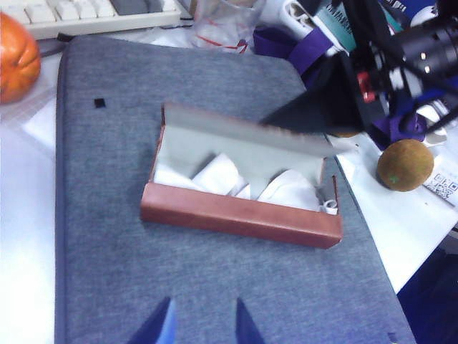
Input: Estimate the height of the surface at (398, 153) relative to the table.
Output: 41 millimetres
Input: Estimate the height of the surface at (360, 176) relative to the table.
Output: 0 millimetres
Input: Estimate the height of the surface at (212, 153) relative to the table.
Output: 32 millimetres
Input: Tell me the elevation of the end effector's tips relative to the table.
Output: 170 millimetres
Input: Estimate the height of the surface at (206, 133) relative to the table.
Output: 38 millimetres
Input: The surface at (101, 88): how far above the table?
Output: 30 millimetres
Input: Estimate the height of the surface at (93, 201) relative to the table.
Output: 25 millimetres
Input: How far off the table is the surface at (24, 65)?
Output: 44 millimetres
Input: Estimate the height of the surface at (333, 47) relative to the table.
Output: 60 millimetres
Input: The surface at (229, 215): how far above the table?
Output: 60 millimetres
